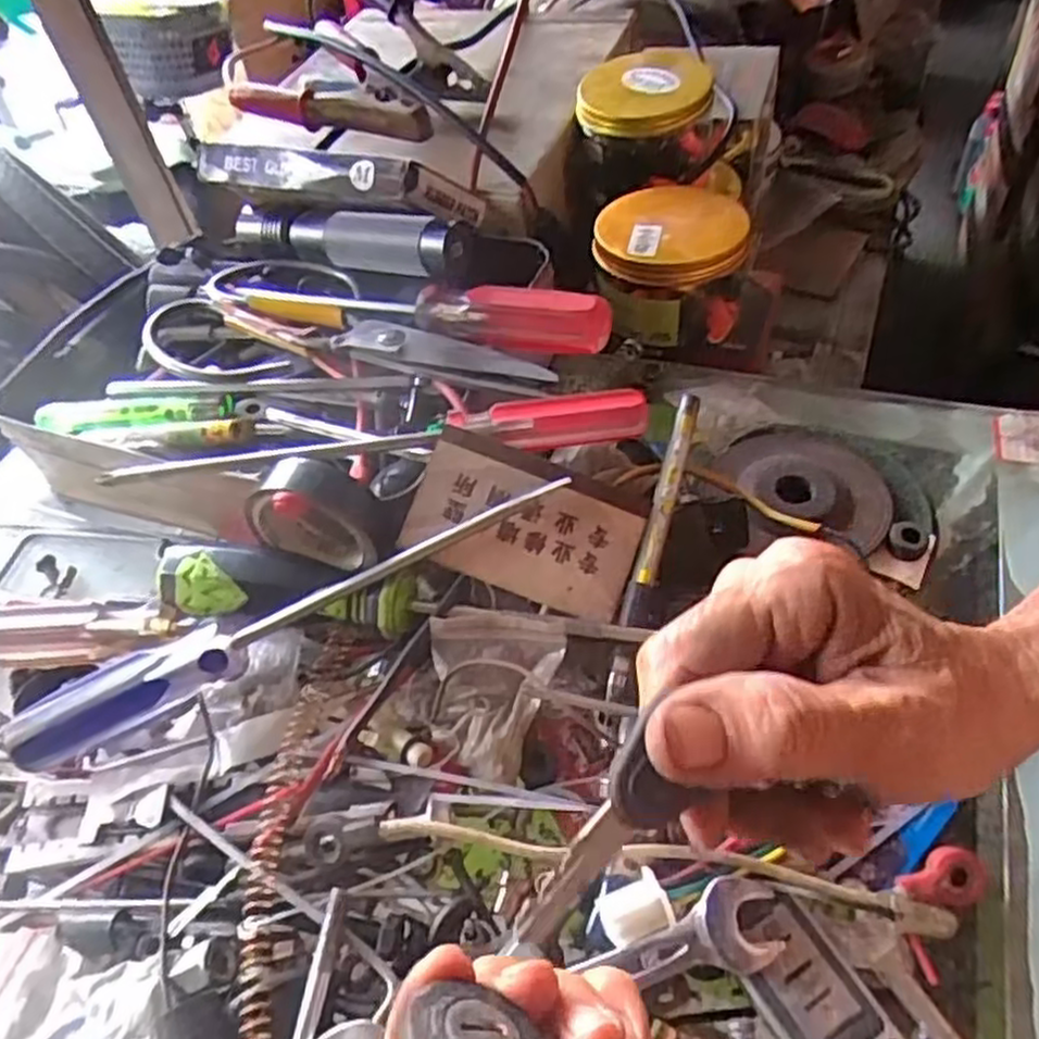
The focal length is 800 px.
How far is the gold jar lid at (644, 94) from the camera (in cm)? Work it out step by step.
Edges: (574, 108), (714, 83)
Physical size ≈ 8.8 cm
Size in the image = √((714 − 574)² + (108 − 83)²) = 142 px
Distance from the camera = focal length × physical size / size in the image = 800 × 8.8 / 142 = 49.6 cm
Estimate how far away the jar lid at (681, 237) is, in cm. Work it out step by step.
Edges: (591, 237), (750, 237)
Physical size ≈ 8.7 cm
Size in the image = 750 − 591 = 159 px
Distance from the camera = focal length × physical size / size in the image = 800 × 8.7 / 159 = 43.8 cm
